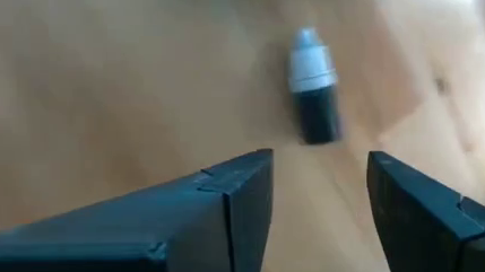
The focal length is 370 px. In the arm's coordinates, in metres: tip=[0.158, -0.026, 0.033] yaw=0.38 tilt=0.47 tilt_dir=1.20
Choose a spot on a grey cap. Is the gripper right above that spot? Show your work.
Grey cap: pixel (312, 66)
Spot straight below the gripper: (270, 141)
Error right in the picture ≈ 0.019 m
Error up in the picture ≈ 0.034 m
Picture right, in the arm's axes = (cos(yaw), sin(yaw)) = (cos(0.38), sin(0.38)) = (0.929, 0.371)
Picture up, in the arm's axes = (-sin(yaw), cos(yaw)) = (-0.371, 0.929)
Move = error right × picture right + error up × picture up = 0.019 × (0.929, 0.371) + 0.034 × (-0.371, 0.929) = (0.005, 0.039) m
Goal = tip + move = (0.158, -0.026) + (0.005, 0.039) = (0.163, 0.013) m
Distance to move = √(0.005² + 0.039²) = 0.039 m
Lined up (within 0.02 m)? 0.039 ≥ 0.02, so no
